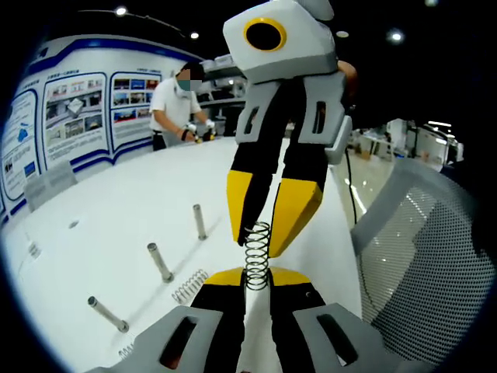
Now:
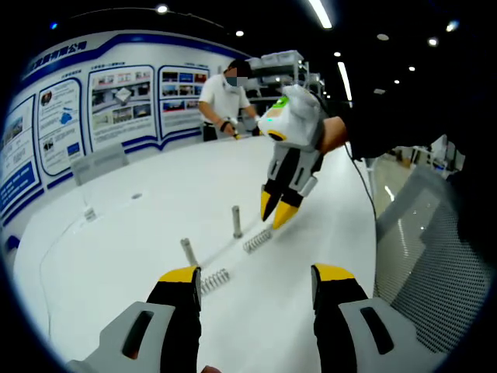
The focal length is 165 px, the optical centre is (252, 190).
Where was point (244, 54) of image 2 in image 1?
[197, 57]
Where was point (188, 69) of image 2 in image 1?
[140, 75]
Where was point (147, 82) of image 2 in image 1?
[99, 91]
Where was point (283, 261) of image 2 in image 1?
hidden
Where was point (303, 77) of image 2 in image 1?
hidden
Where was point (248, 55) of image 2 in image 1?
[202, 58]
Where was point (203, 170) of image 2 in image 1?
[142, 186]
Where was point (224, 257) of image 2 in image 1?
[154, 310]
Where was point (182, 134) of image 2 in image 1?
[133, 145]
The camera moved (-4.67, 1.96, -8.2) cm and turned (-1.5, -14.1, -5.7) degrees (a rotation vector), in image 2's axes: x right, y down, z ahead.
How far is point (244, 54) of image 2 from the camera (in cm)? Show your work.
Same point in image 1: (197, 57)
Lens distortion: too large to triangulate
Depth ≈ 271.7 cm
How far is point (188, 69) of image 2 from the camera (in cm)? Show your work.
Same point in image 1: (140, 75)
Lens distortion: too large to triangulate
Depth ≈ 191.6 cm
